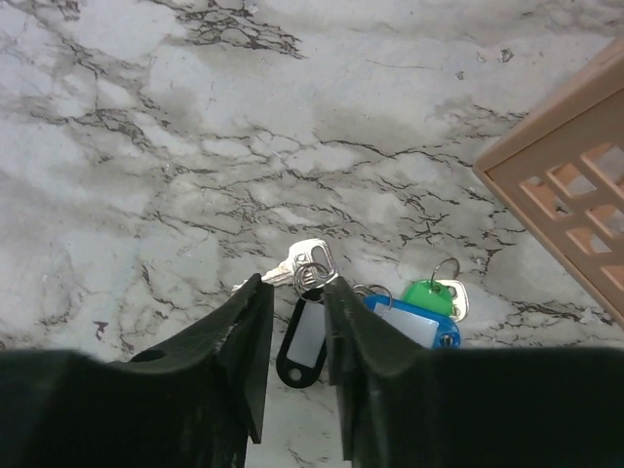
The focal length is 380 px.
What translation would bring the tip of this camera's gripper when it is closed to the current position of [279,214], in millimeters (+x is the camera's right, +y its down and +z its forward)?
(-12, -30, 39)

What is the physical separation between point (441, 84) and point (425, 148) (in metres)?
0.034

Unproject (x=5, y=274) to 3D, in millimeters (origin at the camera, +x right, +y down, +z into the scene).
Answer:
(-157, 19, 191)

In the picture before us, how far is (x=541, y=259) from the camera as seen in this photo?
18.1cm

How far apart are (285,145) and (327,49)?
55 mm

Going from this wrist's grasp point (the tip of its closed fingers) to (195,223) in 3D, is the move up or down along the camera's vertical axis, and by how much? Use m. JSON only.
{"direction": "up", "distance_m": 0.026}

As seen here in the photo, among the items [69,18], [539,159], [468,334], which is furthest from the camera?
[69,18]

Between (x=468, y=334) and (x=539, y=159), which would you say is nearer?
(x=539, y=159)

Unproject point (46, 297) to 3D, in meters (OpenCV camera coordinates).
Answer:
(-0.135, 0.031, 0.189)

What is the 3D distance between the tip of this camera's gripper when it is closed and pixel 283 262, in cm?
3.9

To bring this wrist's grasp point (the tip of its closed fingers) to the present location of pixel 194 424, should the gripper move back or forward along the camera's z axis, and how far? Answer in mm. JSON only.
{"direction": "back", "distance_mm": 91}

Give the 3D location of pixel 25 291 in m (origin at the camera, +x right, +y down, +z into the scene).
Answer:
(-0.145, 0.027, 0.190)

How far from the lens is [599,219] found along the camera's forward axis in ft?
0.473

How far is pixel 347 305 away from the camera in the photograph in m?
0.109

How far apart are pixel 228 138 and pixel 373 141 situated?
7.3cm

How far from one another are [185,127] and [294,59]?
0.215 ft

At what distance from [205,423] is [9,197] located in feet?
0.655

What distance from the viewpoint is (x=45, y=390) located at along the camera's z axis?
3.2cm

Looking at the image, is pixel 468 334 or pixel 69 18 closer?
pixel 468 334

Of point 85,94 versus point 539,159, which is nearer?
point 539,159

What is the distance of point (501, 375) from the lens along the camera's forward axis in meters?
0.032

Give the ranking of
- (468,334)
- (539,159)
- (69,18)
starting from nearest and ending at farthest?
(539,159) < (468,334) < (69,18)

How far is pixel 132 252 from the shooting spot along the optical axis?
0.621 ft

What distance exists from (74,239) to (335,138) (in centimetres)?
14.1

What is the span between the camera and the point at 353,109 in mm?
191

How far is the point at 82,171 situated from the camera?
0.194 meters

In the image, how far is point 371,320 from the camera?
97 mm
